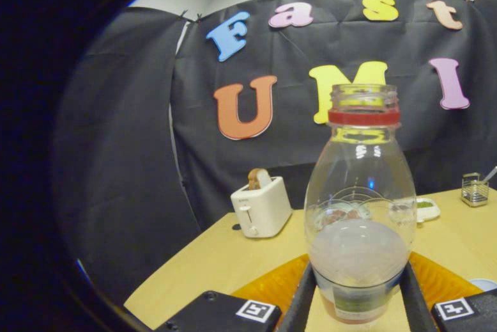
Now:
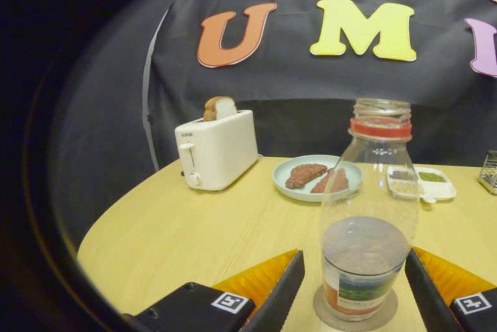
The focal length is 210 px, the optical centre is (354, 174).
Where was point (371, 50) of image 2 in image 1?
hidden
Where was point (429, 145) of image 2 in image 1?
[420, 180]
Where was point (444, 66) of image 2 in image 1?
[420, 112]
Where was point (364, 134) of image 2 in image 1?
moved
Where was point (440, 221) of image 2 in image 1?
[429, 236]
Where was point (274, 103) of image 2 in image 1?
[295, 167]
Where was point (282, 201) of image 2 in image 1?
hidden
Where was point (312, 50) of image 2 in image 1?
[315, 119]
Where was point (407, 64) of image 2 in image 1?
hidden
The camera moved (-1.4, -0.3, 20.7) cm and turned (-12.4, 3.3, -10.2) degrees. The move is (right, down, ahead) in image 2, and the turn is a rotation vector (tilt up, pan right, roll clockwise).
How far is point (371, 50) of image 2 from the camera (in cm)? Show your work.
In image 1: hidden, so can't triangulate
Depth ~ 59.1 cm
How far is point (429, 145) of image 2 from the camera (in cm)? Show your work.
In image 1: (420, 180)
Lens distortion: too large to triangulate
Depth ~ 75.7 cm
